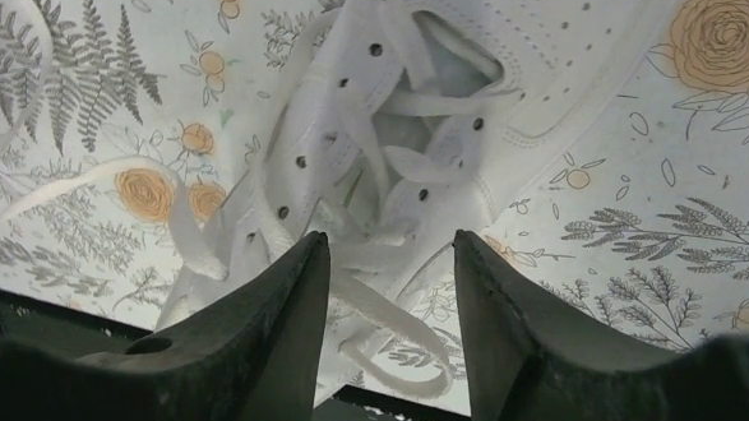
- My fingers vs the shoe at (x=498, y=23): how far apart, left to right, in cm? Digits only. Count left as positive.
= -2.9
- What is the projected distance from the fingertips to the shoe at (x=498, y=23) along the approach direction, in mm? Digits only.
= 42
